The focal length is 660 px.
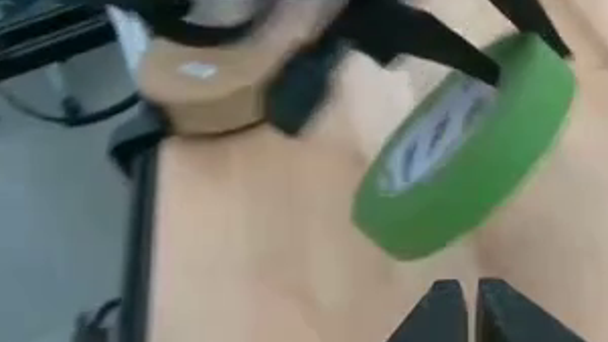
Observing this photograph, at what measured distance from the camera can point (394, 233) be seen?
274 millimetres

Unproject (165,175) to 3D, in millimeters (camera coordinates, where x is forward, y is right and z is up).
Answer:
(503, -98, -4)

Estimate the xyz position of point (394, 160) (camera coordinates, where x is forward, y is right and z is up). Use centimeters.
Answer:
(32.1, 4.5, 0.5)

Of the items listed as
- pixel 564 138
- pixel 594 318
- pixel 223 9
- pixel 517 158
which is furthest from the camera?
pixel 223 9

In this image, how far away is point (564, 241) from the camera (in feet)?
1.116

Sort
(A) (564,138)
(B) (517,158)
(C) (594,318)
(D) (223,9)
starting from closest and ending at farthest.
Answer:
1. (B) (517,158)
2. (C) (594,318)
3. (A) (564,138)
4. (D) (223,9)

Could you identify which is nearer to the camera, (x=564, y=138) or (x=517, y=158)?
(x=517, y=158)

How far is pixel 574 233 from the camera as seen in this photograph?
342 mm

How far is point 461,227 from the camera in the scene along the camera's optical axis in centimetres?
25.7

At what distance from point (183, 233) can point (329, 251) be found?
0.110 metres

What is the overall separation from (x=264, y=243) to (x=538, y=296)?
17.4 centimetres

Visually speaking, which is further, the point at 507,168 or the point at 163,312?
the point at 163,312

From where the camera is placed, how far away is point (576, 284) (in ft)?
1.052

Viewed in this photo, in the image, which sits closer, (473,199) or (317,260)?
(473,199)

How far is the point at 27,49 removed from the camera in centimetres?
69.6

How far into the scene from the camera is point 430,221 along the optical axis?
263 mm

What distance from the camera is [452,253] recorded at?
0.362 metres

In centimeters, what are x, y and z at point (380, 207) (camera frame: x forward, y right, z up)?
(28.7, 3.4, -1.6)

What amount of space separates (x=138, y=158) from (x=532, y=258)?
12.38 inches

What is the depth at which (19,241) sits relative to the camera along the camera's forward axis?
196.1 cm

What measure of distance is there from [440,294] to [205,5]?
1.568ft

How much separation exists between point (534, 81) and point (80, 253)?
173.1 centimetres

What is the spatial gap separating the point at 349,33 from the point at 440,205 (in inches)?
3.12
